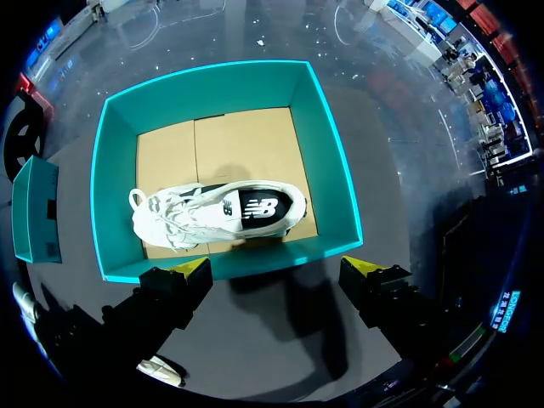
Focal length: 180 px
Quick check: width of the white sneaker at (188, 216)?
Answer: 7.4 cm
Quick check: how far is the white tongue at (223, 214) from the teal shoebox at (208, 91)?
Answer: 21.9 cm
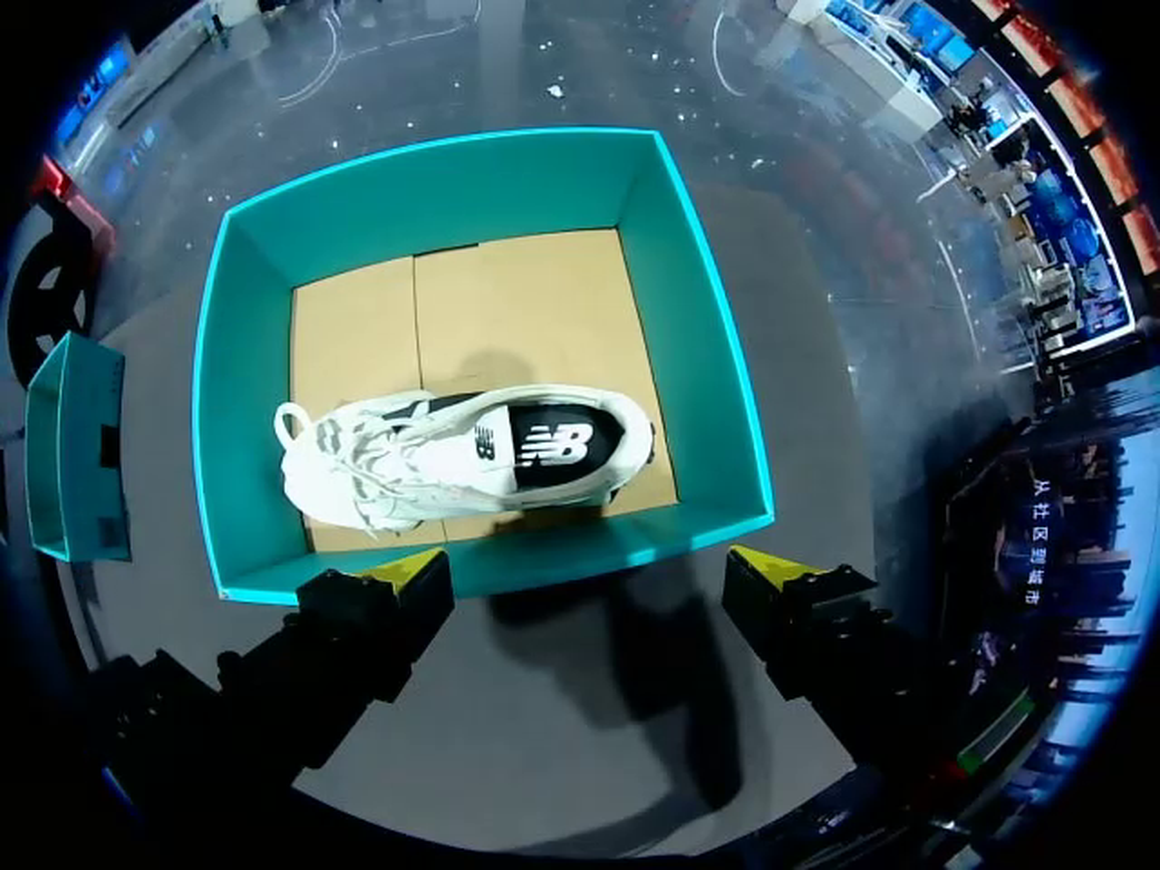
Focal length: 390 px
Quick check: how far is the white sneaker at (401, 461) from the teal shoebox at (441, 194)?
Answer: 21.5 cm
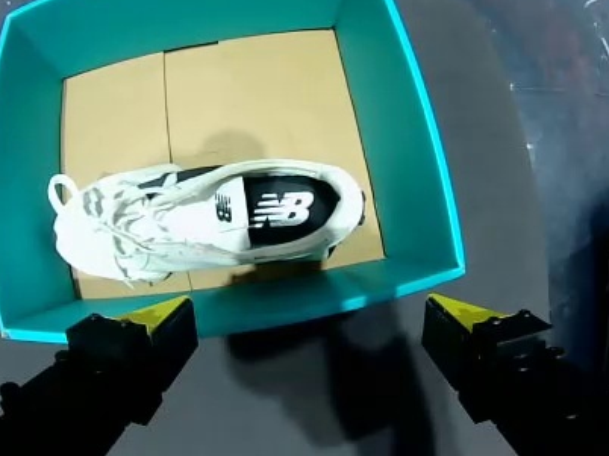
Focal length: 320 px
Quick check: how far is the teal shoebox at (187, 0) from the dark insole at (288, 208)?
Answer: 22.8 cm
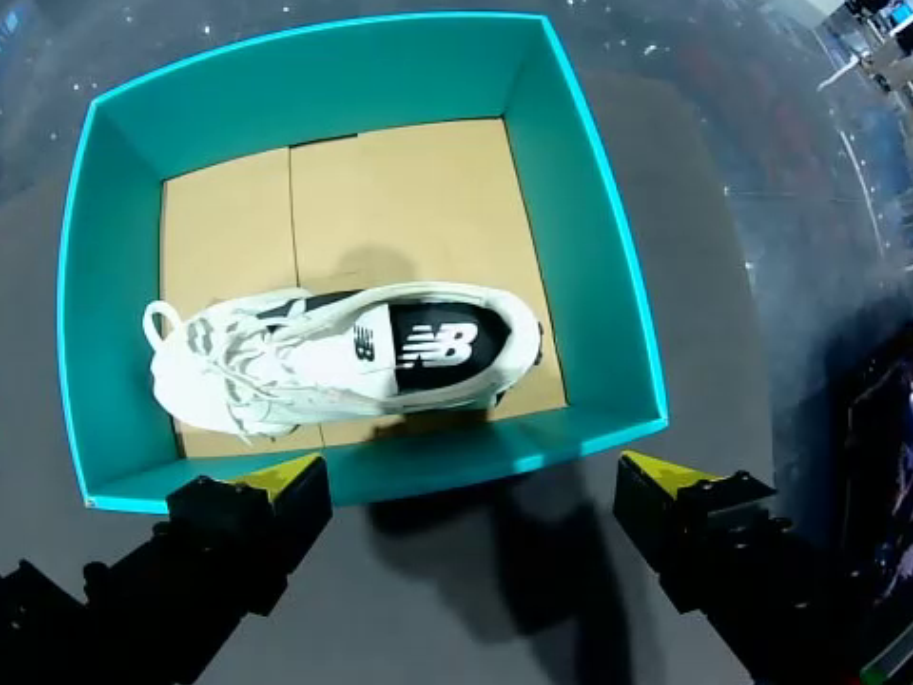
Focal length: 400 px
Quick check: how far is the teal shoebox at (339, 78) from the white tongue at (356, 358)?
Answer: 21.9 cm
